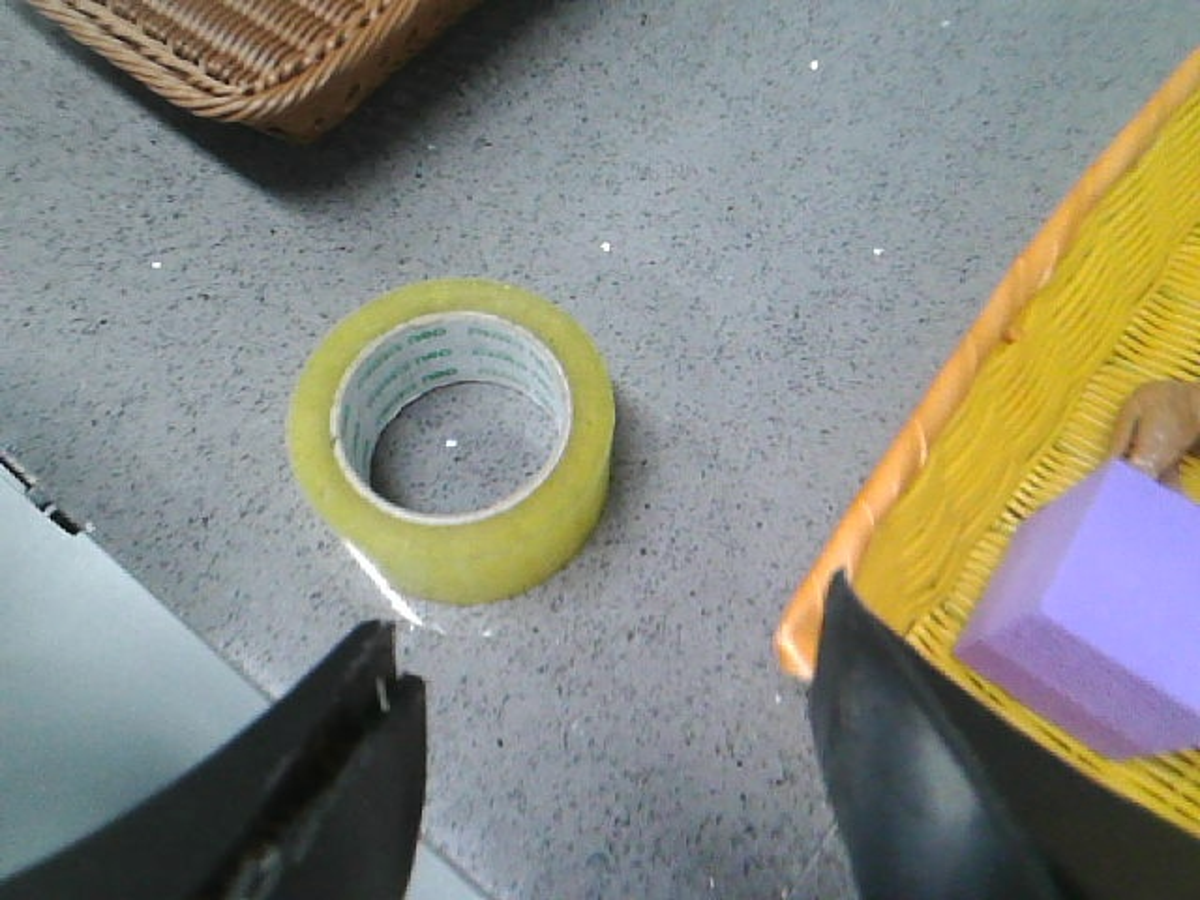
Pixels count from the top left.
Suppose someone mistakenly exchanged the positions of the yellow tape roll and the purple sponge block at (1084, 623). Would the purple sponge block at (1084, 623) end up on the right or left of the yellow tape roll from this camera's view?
left
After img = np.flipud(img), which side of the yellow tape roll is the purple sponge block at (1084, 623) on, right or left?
right
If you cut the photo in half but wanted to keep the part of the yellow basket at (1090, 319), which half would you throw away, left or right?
left
